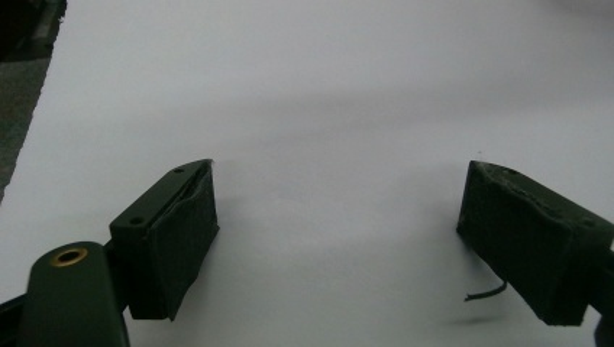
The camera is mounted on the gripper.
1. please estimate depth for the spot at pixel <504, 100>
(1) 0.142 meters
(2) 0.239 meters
(1)
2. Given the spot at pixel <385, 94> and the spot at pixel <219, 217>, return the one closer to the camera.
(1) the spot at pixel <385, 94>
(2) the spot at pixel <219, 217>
(2)
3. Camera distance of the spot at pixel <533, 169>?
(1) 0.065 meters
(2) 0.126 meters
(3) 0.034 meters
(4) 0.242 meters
(2)
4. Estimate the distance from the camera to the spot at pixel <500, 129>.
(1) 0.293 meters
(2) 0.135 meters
(2)
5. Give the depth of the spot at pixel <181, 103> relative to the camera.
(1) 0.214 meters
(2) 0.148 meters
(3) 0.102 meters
(2)
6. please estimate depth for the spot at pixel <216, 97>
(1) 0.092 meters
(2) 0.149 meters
(2)
